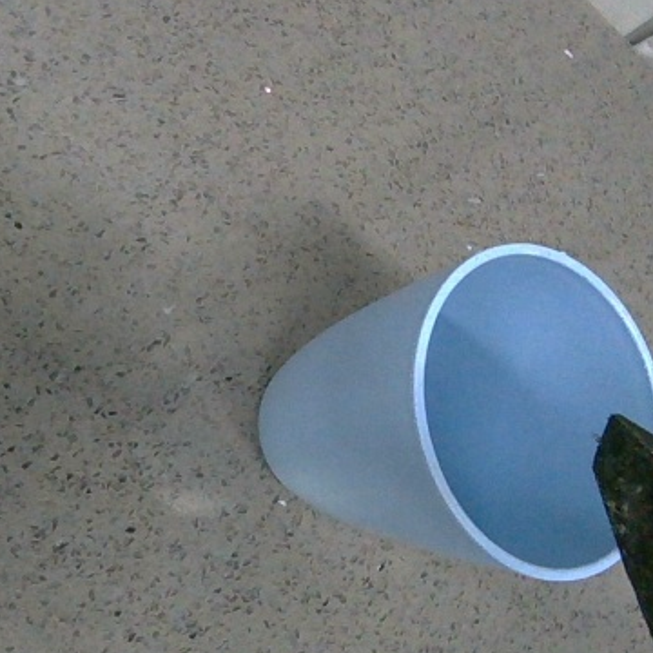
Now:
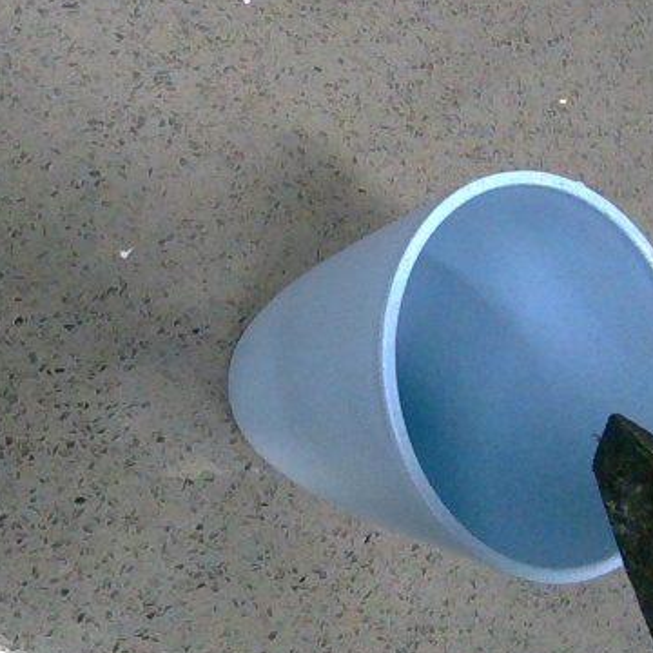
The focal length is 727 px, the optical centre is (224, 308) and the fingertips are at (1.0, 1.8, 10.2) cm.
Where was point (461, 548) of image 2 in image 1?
[480, 556]
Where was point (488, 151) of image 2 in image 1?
[478, 219]
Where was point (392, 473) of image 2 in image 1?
[423, 493]
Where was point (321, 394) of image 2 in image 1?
[357, 429]
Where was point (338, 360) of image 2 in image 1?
[372, 397]
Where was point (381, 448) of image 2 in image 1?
[412, 470]
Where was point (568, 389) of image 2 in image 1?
[558, 426]
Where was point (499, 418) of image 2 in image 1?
[502, 450]
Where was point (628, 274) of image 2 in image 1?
[606, 329]
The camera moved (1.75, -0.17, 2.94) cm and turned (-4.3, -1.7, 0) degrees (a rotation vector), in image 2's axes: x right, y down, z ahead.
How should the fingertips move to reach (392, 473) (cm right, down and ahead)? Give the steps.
Same point in image 1: (423, 493)
Lens distortion: small
Corrected for the turn = (423, 493) rotated by (4.3, 1.7, 0) degrees = (443, 437)
Parallax in x = 443 - 392 = 51 px
Pixels from centre = 443 - 224 = 219 px
Depth = (focal length × move right - pixels from centre × move ahead) / parallax = (727 × 1.75 - 219 × 2.94) / 51 = (1272.25 - 643.86) / 51 = 628.39 / 51 = 12.3 cm
Right of the camera = (x - centre x) × depth / focal length = (392 - 224) × 12.3 / 727 = 2.8 cm
Down from the camera = (y - centre y) × depth / focal length = (473 - 308) × 12.3 / 727 = 2.8 cm
Offset = (right, down, depth) - fingertips = (2.8, 2.8, 12.3) - (1.0, 1.8, 10.2) = (1.8, 1.0, 2.1) cm
Would the fingertips close on that exact spot? no
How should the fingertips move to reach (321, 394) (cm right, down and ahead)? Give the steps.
Same point in image 1: (357, 429)
Lens distortion: small
Corrected for the turn = (357, 429) rotated by (4.3, 1.7, 0) degrees = (378, 374)
Parallax in x = 378 - 321 = 57 px
Pixels from centre = 378 - 224 = 154 px
Depth = (focal length × move right - pixels from centre × move ahead) / parallax = (727 × 1.75 - 154 × 2.94) / 57 = (1272.25 - 452.76) / 57 = 819.49 / 57 = 14.4 cm
Right of the camera = (x - centre x) × depth / focal length = (321 - 224) × 14.4 / 727 = 1.9 cm
Down from the camera = (y - centre y) × depth / focal length = (394 - 308) × 14.4 / 727 = 1.7 cm
Offset = (right, down, depth) - fingertips = (1.9, 1.7, 14.4) - (1.0, 1.8, 10.2) = (0.9, -0.1, 4.2) cm
Would the fingertips close on that exact spot? no
